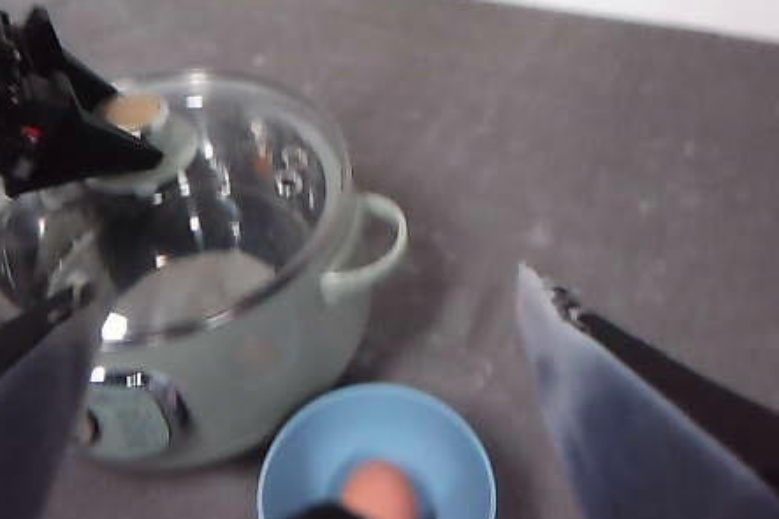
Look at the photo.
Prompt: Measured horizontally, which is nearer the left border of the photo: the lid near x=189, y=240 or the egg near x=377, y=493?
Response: the lid

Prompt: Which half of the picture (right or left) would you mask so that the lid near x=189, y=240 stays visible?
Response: right

